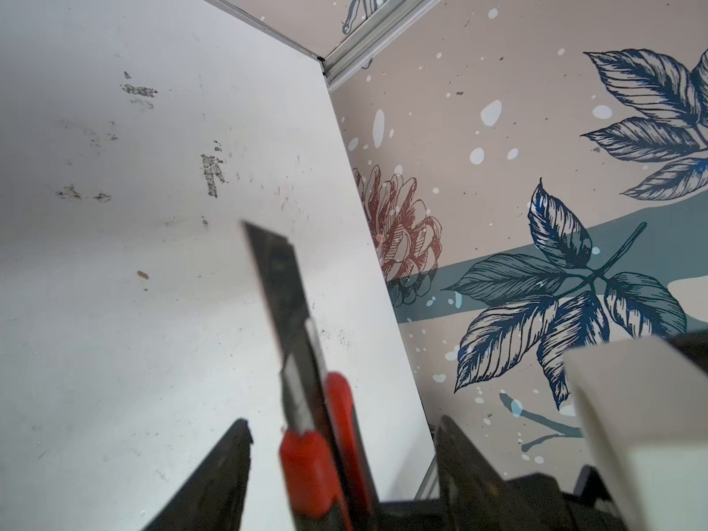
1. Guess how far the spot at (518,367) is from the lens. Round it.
0.52 m
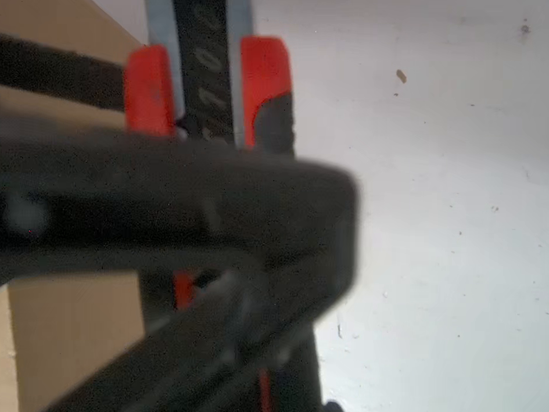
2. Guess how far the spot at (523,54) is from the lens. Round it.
0.26 m
